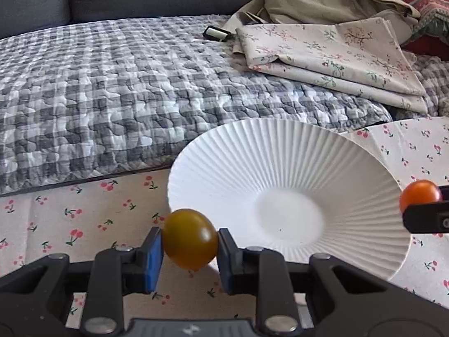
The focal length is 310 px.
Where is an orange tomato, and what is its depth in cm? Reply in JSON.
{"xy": [419, 195], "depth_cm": 15.7}
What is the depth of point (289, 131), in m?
0.320
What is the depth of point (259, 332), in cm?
5.9
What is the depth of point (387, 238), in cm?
21.0
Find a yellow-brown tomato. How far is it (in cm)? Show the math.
Location: (189, 239)
Endpoints: (168, 214), (208, 263)
Size in the image = √((208 - 168)² + (263 - 214)²) = 63 px
True size ≈ 3.1 cm
Distance from the camera = focal length · true size / size in the image = 310 · 3.1 / 63 = 15.3 cm
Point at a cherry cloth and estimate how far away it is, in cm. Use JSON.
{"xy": [29, 228], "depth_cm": 26.5}
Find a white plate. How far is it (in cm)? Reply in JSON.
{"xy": [339, 170], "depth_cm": 28.7}
